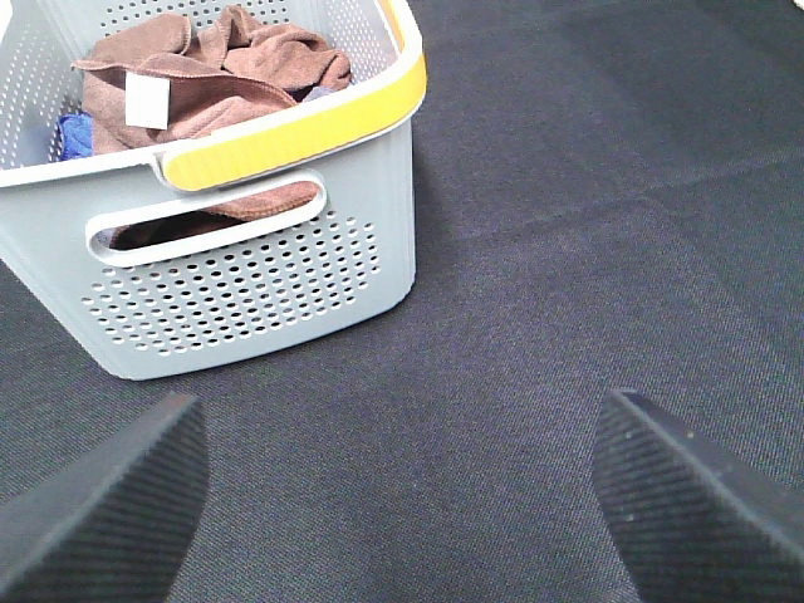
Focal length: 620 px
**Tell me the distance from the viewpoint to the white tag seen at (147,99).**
about 16.3 in

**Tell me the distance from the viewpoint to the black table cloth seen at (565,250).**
about 18.7 in

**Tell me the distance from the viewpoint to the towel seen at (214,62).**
about 23.0 in

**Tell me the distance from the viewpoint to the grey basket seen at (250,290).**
about 14.6 in

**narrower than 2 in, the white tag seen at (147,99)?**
yep

